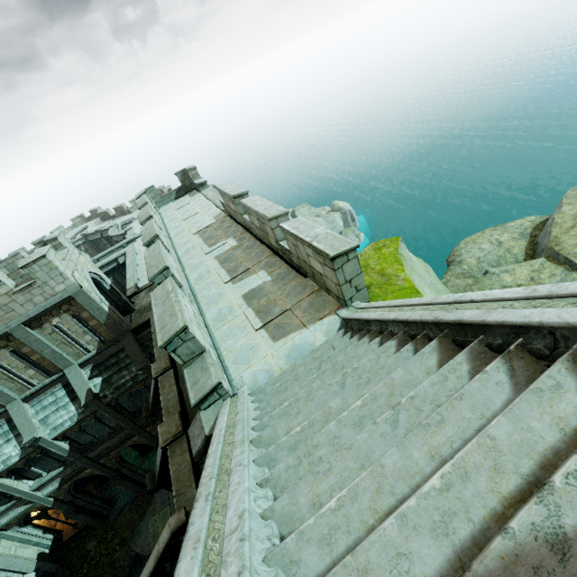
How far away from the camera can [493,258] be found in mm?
11680

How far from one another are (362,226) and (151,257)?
4628 cm

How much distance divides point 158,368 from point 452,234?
51498 millimetres

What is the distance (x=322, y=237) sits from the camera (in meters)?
5.87

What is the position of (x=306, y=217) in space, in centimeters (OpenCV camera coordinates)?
(271, -1037, 4228)

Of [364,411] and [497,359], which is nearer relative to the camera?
[497,359]

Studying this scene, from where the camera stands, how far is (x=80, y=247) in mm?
42625

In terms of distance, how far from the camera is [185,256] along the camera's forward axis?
1121 cm

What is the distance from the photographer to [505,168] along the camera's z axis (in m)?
60.4

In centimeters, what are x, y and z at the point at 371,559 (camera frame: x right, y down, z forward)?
(39, 126, 134)

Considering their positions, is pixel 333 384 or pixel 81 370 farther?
pixel 81 370

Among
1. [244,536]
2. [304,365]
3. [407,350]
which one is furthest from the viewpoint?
[304,365]

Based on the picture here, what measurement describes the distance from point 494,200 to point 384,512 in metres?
61.4

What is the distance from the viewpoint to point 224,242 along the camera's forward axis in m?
10.8

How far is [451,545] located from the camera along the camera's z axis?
1.28 m

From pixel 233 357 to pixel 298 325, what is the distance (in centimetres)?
154

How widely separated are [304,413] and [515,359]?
2049 millimetres

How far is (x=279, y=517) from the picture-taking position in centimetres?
199

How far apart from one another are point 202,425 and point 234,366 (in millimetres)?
1282

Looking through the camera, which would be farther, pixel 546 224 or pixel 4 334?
pixel 4 334

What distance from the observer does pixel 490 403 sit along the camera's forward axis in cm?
185

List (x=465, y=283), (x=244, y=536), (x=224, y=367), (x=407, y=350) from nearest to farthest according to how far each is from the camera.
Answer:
1. (x=244, y=536)
2. (x=407, y=350)
3. (x=224, y=367)
4. (x=465, y=283)

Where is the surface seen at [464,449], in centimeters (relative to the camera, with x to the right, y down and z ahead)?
(93, 85, 152)
